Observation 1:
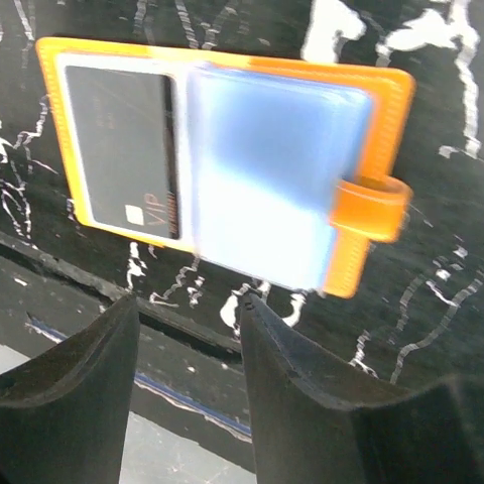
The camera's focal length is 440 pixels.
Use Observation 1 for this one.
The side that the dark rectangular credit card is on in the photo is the left.
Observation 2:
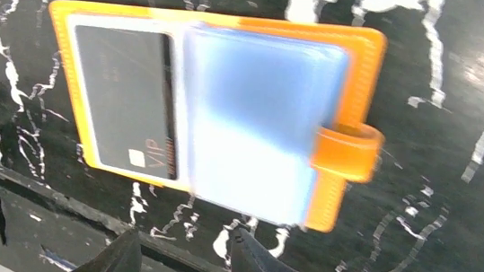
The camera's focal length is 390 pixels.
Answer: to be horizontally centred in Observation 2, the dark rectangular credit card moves right.
